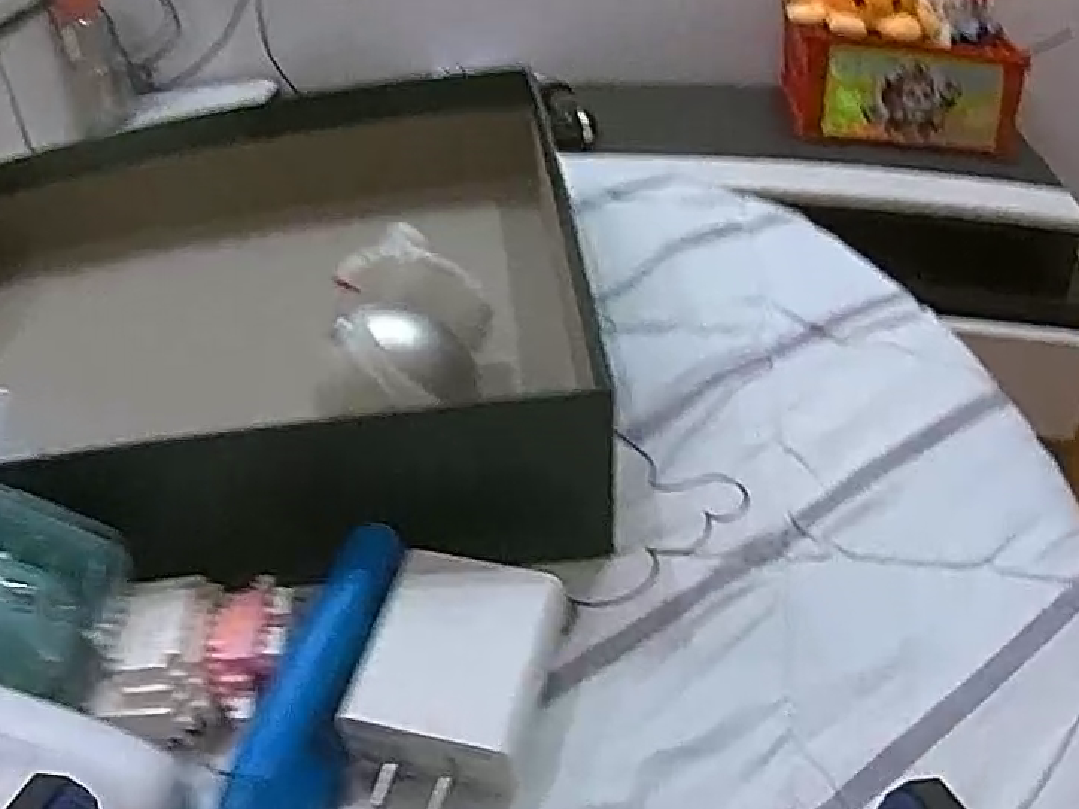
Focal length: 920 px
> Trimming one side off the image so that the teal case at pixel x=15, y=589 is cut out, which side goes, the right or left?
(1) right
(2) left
(2) left
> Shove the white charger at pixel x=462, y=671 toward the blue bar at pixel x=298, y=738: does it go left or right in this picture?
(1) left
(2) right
(1) left
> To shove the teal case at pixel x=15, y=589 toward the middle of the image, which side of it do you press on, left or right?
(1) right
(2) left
(2) left
